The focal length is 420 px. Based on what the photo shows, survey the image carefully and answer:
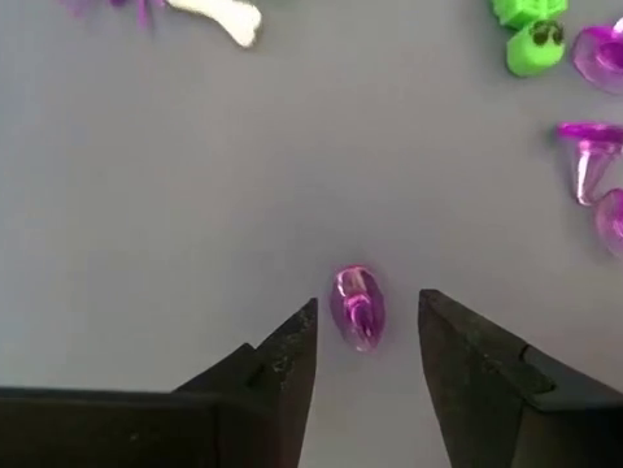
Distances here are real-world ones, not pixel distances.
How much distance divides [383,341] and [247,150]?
0.064 metres

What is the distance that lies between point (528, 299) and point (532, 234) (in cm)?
1.9

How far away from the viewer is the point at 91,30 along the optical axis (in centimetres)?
10.9

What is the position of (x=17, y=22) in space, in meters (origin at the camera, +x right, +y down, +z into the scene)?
(-0.075, -0.054, 0.108)

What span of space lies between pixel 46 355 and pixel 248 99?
0.088 metres

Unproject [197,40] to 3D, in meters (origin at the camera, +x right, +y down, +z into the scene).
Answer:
(-0.030, -0.050, 0.110)

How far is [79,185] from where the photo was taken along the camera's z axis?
0.112 m

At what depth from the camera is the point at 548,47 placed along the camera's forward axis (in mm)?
102

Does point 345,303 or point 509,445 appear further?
point 345,303

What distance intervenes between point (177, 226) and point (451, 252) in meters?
0.075

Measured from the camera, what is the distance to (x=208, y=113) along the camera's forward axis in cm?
11.2

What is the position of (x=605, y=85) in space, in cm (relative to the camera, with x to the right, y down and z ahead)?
(8.1, -4.1, 11.3)

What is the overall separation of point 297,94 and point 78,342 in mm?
90

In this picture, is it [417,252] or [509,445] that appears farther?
[417,252]

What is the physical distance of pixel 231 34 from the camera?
4.27 inches

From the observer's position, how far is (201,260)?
0.114 metres

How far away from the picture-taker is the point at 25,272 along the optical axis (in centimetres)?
11.3

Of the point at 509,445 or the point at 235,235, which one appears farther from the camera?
the point at 235,235

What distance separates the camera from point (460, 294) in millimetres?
117

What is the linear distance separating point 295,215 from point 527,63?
71 millimetres

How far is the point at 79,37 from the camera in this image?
109 millimetres
